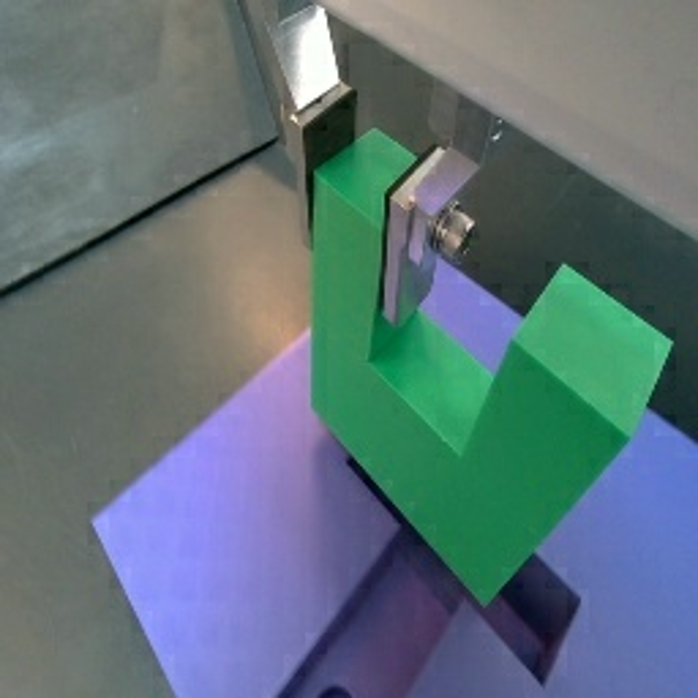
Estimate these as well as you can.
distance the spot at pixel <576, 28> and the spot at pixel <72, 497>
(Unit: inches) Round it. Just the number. 11
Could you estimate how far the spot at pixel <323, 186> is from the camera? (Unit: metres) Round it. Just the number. 0.13
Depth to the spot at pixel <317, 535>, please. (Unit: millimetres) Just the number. 187
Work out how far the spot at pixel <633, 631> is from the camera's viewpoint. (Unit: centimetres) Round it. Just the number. 17
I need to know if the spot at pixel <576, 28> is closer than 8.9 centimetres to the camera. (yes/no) Yes
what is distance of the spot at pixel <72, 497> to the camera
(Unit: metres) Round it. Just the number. 0.25
